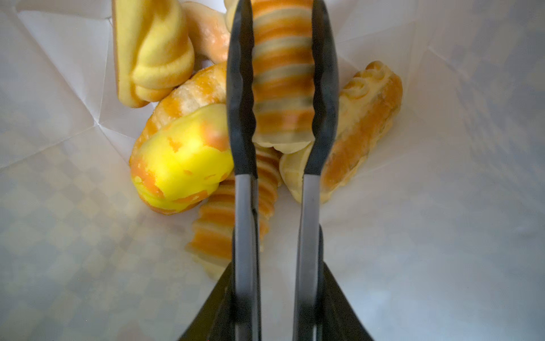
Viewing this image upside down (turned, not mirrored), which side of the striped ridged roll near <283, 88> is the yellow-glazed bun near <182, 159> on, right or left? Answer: right
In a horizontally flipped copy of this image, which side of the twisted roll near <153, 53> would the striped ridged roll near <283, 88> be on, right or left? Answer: left
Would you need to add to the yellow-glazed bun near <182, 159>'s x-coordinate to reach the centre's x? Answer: yes
